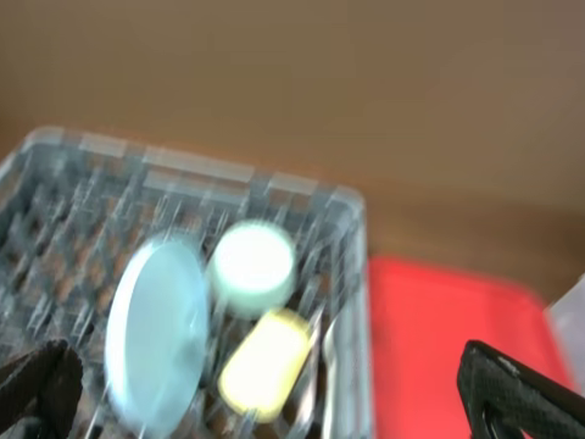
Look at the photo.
How far back from the lens is the plate at x=157, y=327? A rough figure will do.
Answer: Estimated at 37 centimetres.
what is distance of the spot at pixel x=501, y=106 to the camera
A rough figure will do.
Answer: Its depth is about 67 centimetres.
The spot at pixel x=521, y=317 — depth? A rough figure will do.
Answer: It's about 62 centimetres away.
Tell me how far into the scene the spot at pixel x=455, y=153 sits, measured from the camera. A rough figure will do.
Answer: 74 centimetres from the camera.
